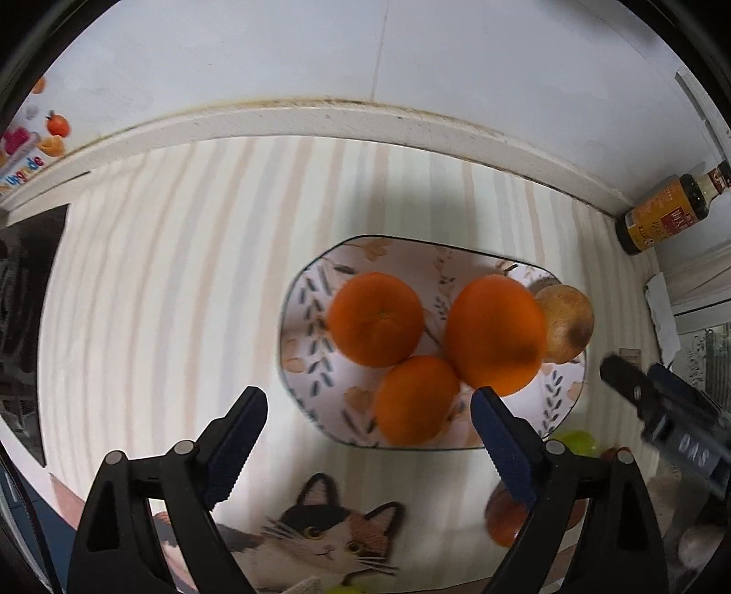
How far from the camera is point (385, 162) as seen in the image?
0.845 ft

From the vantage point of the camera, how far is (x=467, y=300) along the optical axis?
0.171 metres

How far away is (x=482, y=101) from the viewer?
0.653 feet

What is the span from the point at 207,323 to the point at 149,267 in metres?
0.095

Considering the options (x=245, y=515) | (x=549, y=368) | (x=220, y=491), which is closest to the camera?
(x=220, y=491)

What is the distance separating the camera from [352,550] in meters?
0.183

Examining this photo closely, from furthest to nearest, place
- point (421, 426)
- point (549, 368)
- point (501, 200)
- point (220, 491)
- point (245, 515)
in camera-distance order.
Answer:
point (501, 200), point (549, 368), point (245, 515), point (421, 426), point (220, 491)

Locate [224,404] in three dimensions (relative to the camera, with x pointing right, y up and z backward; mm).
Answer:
(-118, -77, -200)

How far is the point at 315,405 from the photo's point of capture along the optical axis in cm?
18.6

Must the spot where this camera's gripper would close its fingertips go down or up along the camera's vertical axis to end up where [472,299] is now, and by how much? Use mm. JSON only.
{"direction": "up", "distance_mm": 41}

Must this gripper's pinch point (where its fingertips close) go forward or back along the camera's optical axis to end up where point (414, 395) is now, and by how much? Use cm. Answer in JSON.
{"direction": "forward", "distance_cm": 2.4}

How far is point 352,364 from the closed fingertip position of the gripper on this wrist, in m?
0.080

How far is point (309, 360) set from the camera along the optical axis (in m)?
0.199

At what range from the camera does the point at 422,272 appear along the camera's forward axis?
222 mm

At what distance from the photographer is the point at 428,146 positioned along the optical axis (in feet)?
0.861

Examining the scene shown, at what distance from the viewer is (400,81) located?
19.2 centimetres

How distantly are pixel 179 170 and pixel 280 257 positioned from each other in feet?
0.588

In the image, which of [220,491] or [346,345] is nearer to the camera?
[220,491]

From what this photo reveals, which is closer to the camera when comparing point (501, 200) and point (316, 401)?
point (316, 401)

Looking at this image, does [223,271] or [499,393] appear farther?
[223,271]

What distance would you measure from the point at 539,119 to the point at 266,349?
34.5 cm

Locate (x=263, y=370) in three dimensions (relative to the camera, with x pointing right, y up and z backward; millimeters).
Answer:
(-83, -48, -209)

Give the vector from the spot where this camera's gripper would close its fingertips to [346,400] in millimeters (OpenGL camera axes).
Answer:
(-15, -32, -70)

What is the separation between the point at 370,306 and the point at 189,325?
0.163m

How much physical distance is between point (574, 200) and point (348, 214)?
30.7cm

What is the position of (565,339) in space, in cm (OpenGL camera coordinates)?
(15.0, -2.2, -17.3)
